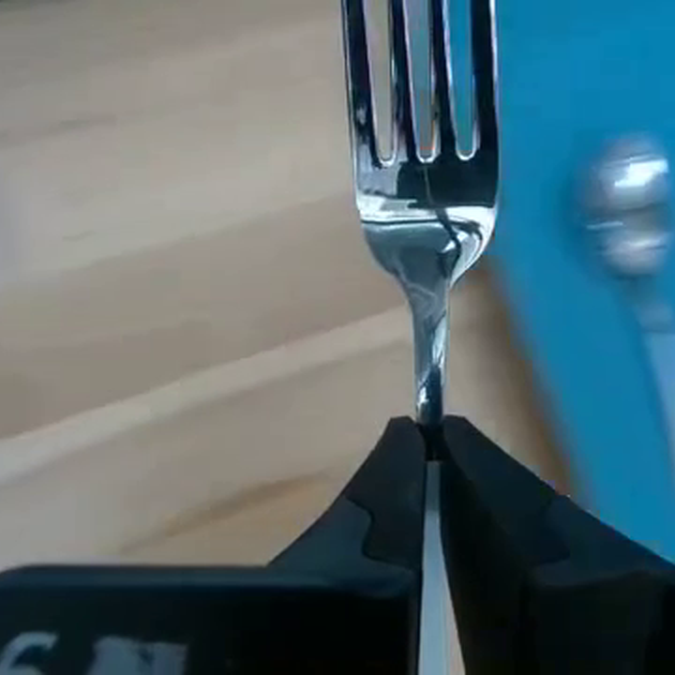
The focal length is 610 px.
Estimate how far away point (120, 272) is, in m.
0.203
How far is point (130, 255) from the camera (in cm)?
20.4
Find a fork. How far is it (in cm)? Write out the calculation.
Location: (428, 186)
Endpoints: (361, 215), (496, 212)
Apparent size = √((496 - 361)² + (215 - 212)²) = 135 px
True size ≈ 2.3 cm
Depth = focal length × true size / apparent size = 610 × 2.3 / 135 = 10.4 cm
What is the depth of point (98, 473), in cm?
19.4
